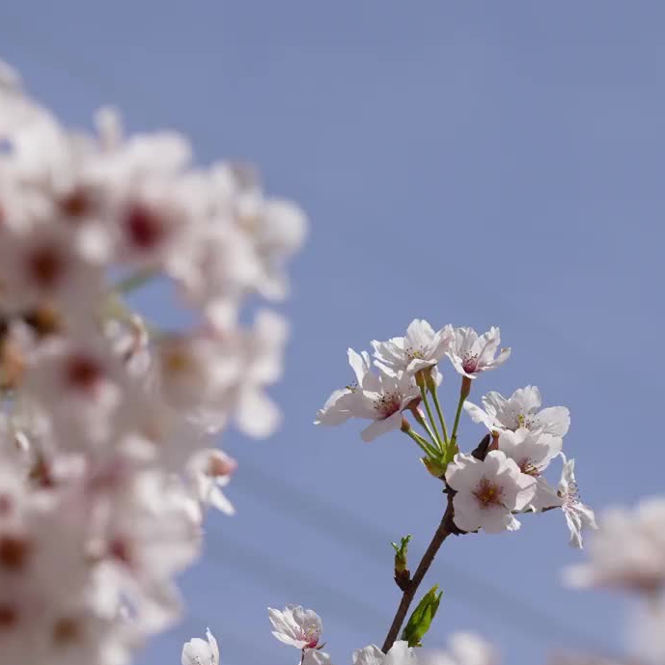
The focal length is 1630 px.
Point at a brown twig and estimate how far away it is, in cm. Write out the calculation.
Pixel: (431, 550)
Endpoints: (385, 651), (488, 434)
Size in the image = √((488 - 385)² + (651 - 434)²) = 240 px
True size ≈ 8.5 cm
Distance = focal length × true size / size in the image = 1630 × 8.5 / 240 = 57.7 cm
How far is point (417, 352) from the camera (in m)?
0.599
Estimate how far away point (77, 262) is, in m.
0.367
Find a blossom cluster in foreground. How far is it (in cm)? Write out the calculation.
Pixel: (500, 416)
Endpoints: (349, 351), (596, 524)
Size in the image = √((596 - 349)² + (524 - 351)²) = 302 px
True size ≈ 11.1 cm
Distance = focal length × true size / size in the image = 1630 × 11.1 / 302 = 59.9 cm
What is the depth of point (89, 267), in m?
0.368
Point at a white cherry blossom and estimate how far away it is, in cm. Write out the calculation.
Pixel: (488, 492)
Endpoints: (446, 475), (526, 506)
Size in the image = √((526 - 446)² + (506 - 475)²) = 86 px
True size ≈ 3.1 cm
Distance = focal length × true size / size in the image = 1630 × 3.1 / 86 = 58.8 cm
